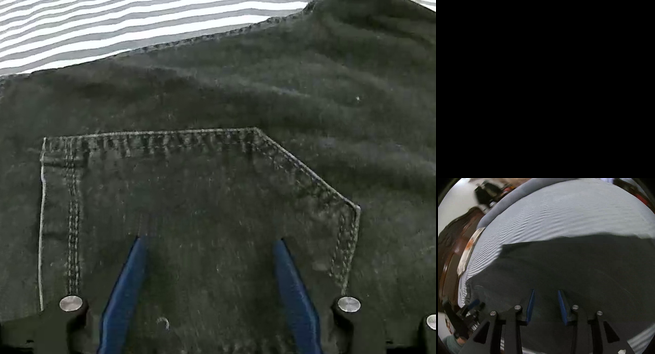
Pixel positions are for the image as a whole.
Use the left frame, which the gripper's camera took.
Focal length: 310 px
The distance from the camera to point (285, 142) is 15 cm.
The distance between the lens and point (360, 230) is 13 cm.
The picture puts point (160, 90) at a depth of 16 cm.
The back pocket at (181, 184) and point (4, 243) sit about 9 cm from each other.
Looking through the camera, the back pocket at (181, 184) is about 14 cm away.
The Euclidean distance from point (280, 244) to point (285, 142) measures 5 cm.
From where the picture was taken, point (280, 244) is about 11 cm away.
